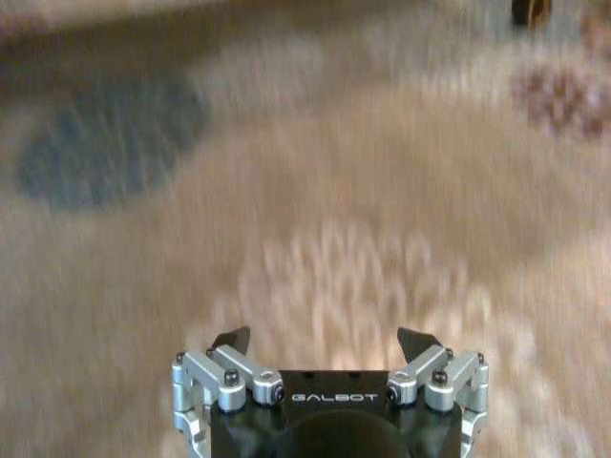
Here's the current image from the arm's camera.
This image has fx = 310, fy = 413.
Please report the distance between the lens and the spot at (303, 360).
0.352 meters

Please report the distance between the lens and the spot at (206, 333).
0.374 meters

